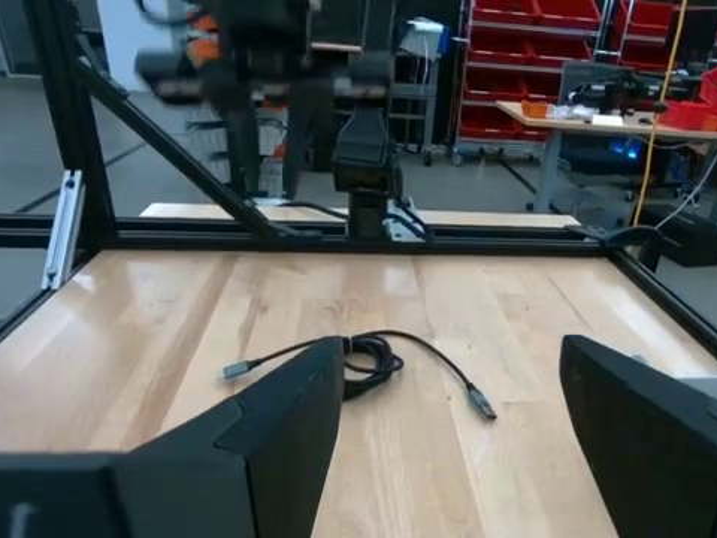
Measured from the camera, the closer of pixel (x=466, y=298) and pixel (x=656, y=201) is pixel (x=466, y=298).
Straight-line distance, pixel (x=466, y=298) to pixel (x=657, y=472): 0.511 meters.
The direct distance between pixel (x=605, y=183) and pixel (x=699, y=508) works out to 3.768 meters.
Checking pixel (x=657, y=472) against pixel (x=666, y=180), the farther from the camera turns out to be pixel (x=666, y=180).
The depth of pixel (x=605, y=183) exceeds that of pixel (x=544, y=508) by 3.011 meters.
